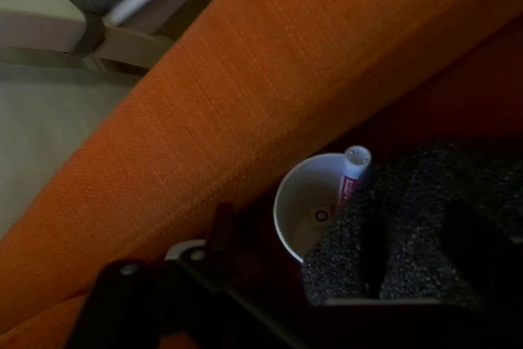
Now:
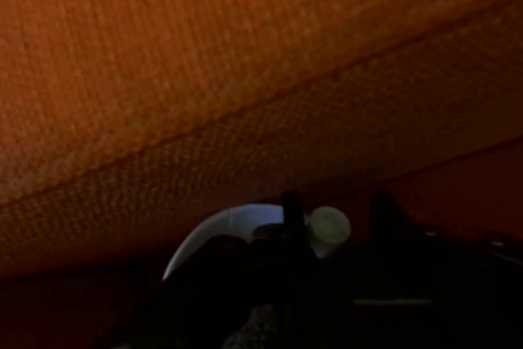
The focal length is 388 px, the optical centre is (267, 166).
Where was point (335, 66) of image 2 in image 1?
[328, 101]
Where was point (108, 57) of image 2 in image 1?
[229, 127]
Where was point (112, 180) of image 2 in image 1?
[243, 177]
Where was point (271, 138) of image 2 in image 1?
[310, 133]
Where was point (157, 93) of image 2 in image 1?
[256, 136]
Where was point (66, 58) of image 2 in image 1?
[210, 133]
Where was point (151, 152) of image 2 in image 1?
[259, 159]
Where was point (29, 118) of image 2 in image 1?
[202, 163]
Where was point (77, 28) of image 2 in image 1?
[210, 118]
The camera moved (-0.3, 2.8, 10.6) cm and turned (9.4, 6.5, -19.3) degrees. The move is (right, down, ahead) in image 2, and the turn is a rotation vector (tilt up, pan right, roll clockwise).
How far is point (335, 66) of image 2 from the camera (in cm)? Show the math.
Same point in image 1: (328, 101)
Lens distortion: small
Corrected for the turn = (328, 101) rotated by (-9.4, -6.5, 19.3) degrees = (291, 180)
Disparity in y = 180 − 66 = 114 px
Pixels from centre = 180 − 166 = 14 px
Depth = (focal length × move down − pixels from centre × move ahead) ÷ disparity = (388 × 2.8 − 14 × 10.6) ÷ 114 = (1086.4 − 148.4) ÷ 114 = 938 ÷ 114 = 8.2 cm
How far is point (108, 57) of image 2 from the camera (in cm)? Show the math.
Same point in image 1: (229, 127)
Lens distortion: small
Corrected for the turn = (229, 127) rotated by (-9.4, -6.5, 19.3) degrees = (190, 172)
Disparity in y = 172 − 57 = 115 px
Pixels from centre = 172 − 166 = 6 px
Depth = (focal length × move down − pixels from centre × move ahead) ÷ disparity = (388 × 2.8 − 6 × 10.6) ÷ 115 = (1086.4 − 63.6) ÷ 115 = 1022.8 ÷ 115 = 8.9 cm
